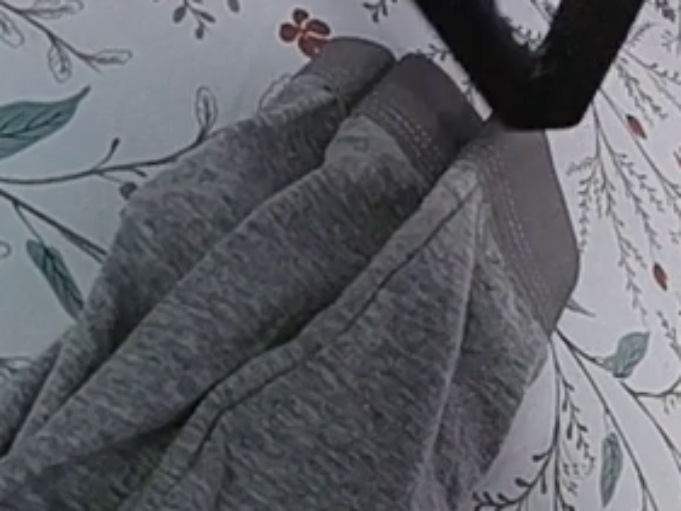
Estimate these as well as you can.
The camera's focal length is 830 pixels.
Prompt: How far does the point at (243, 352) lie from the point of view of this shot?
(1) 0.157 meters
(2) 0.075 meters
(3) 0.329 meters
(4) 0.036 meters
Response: 1

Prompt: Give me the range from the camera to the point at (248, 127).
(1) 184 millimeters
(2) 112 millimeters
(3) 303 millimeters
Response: 1

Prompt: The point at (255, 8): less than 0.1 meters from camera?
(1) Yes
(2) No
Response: 2

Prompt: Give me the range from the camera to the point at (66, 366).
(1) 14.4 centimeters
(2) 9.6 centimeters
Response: 1

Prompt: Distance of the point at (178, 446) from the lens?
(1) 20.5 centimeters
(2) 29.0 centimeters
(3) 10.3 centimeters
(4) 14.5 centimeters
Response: 4

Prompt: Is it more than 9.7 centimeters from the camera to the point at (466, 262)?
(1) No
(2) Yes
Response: 2

